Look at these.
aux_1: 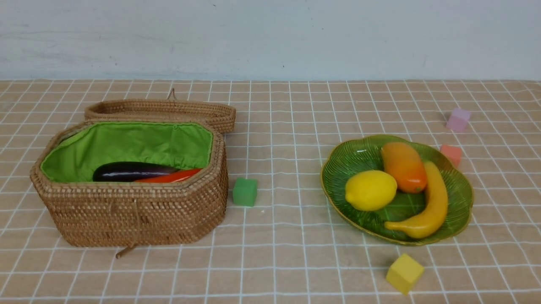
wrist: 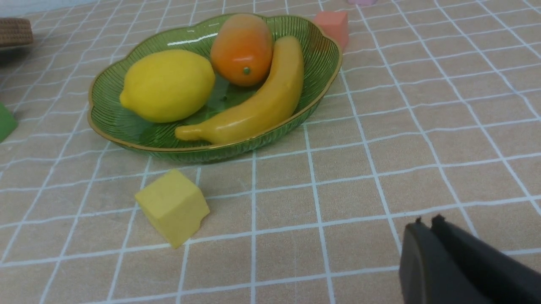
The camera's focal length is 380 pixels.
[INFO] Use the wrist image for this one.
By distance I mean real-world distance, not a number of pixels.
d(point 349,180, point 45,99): 38.7 centimeters
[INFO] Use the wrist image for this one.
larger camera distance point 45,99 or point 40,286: point 45,99
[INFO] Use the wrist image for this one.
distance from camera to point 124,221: 30.1 centimeters
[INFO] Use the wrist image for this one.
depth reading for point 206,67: 35.5 centimeters
